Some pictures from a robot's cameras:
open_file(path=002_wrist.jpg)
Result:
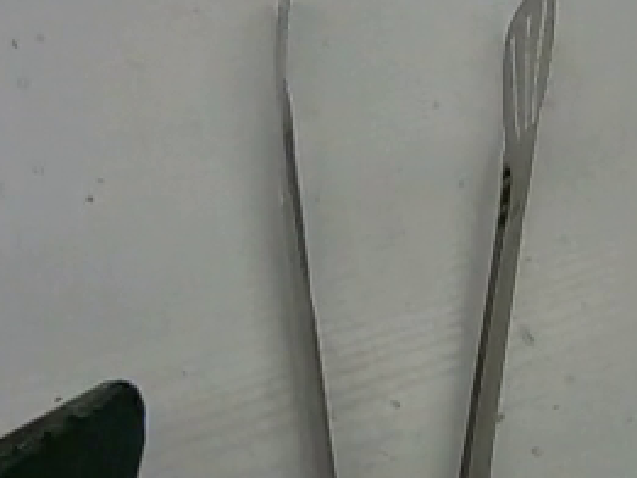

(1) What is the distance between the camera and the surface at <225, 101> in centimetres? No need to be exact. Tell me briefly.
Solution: Depth: 32 centimetres.
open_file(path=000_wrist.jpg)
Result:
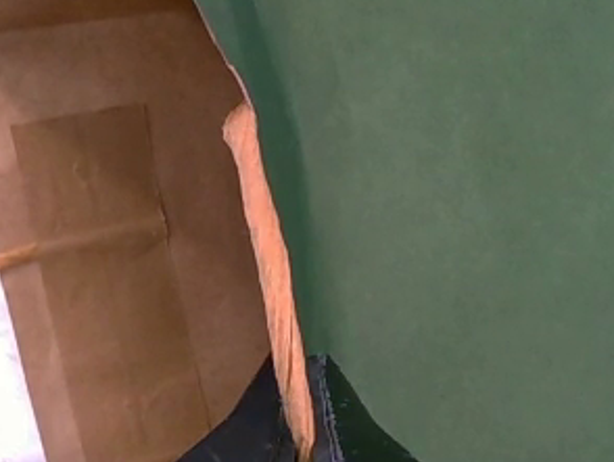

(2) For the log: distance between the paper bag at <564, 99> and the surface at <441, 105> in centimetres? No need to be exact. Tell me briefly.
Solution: 6 centimetres
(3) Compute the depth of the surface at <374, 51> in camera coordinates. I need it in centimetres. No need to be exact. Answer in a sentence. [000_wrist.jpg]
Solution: I'd say 27 centimetres.
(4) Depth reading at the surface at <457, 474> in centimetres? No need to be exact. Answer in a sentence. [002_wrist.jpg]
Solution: Its depth is about 29 centimetres.
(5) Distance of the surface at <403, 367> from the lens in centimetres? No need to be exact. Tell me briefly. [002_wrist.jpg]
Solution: Estimated at 30 centimetres.
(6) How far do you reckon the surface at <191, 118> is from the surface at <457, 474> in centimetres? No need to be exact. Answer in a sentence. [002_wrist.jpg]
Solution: They're about 14 centimetres apart.
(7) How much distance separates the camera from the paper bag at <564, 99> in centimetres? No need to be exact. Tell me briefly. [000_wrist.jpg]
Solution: 30 centimetres from the camera.
